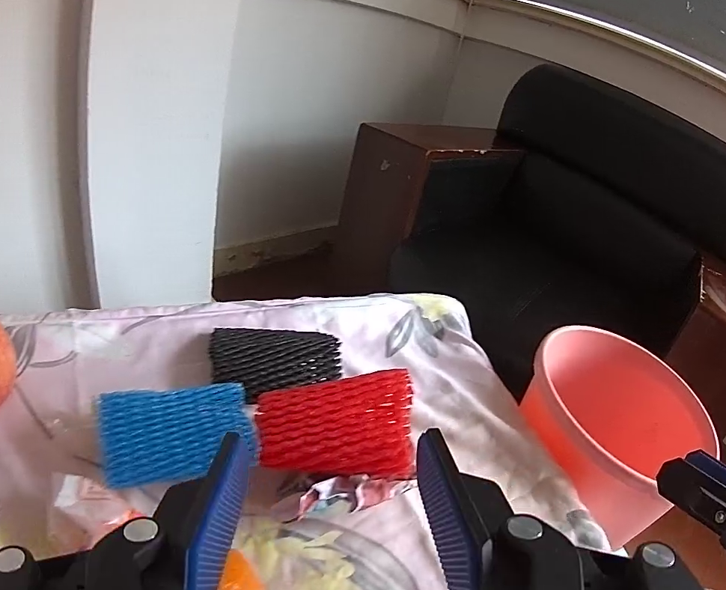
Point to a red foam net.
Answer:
[336,430]

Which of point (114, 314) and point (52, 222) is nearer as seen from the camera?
point (114, 314)

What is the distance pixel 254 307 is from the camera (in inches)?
15.65

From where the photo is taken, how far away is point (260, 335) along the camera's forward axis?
359mm

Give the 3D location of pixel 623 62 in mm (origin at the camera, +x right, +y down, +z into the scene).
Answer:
(780, -702, 1089)

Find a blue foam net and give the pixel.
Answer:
[171,433]

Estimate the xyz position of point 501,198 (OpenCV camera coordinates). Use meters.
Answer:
(0.373, -0.263, 1.184)

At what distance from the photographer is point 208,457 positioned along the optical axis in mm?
233

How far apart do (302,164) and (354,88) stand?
28.7 cm

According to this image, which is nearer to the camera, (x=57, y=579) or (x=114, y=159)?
(x=57, y=579)

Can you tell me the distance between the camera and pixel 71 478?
0.664 ft

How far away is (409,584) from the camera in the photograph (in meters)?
0.237

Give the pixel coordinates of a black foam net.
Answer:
(276, 355)

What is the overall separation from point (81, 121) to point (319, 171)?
83.2 cm

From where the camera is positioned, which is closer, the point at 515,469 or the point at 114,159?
the point at 515,469

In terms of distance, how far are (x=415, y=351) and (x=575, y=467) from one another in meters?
0.179

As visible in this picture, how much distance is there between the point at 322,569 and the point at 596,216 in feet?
3.613

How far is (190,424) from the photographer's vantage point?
241mm

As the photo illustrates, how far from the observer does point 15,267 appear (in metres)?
0.749

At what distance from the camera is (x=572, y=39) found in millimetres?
1177

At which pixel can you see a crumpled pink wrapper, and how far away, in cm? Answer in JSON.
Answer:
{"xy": [340, 493], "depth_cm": 23.8}
